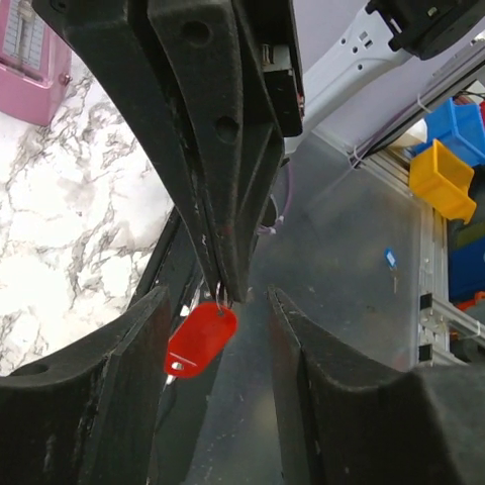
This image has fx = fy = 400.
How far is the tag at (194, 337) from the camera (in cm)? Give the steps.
Real span ~ 2.1 cm
Edges: (180, 327), (216, 355)
Span in pixels = sqrt((216 - 180)**2 + (355 - 327)**2) = 46 px
Depth = focal length * real span / span in pixels = 400 * 2.1 / 46 = 18.3 cm
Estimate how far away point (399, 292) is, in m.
0.778
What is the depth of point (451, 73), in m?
0.670
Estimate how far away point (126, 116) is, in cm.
13.4
